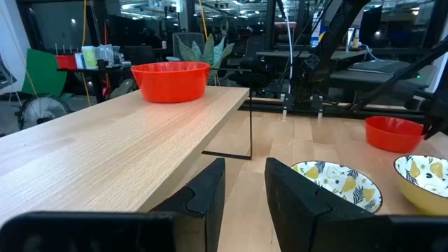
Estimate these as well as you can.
### Tell me the along-axis distance from the gripper's tips to the patterned mini bowl at (341, 179). No need to be exact.
Around 201 mm forward.

### Tell me how far the end effector's fingertips are from the red mini bowl at (171, 81). No need to be exact.
It's 239 mm.

### Would you say the patterned mini bowl at (341, 179) is left or right of the gripper?
My answer: right.

